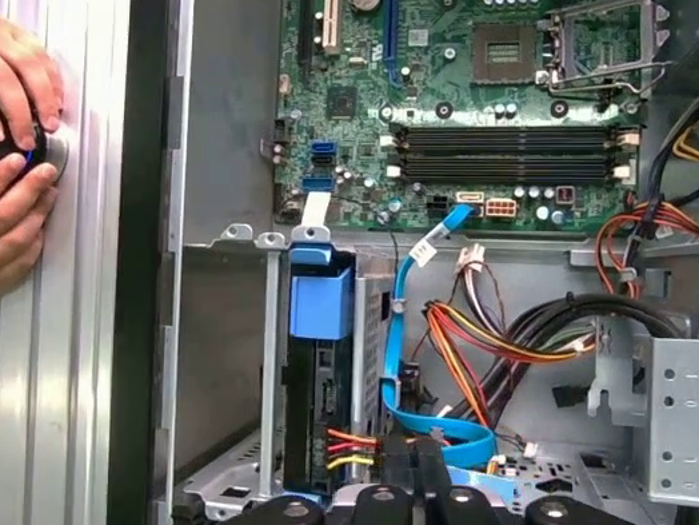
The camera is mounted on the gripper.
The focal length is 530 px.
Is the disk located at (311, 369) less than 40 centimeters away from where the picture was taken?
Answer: Yes
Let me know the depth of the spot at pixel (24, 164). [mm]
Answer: 419 millimeters
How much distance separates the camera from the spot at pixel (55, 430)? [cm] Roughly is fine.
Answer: 44 centimeters
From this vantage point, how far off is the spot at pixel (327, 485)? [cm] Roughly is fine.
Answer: 23 centimeters
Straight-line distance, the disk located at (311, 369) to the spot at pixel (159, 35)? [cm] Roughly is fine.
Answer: 16 centimeters
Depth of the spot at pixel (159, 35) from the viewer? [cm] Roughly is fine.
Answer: 23 centimeters
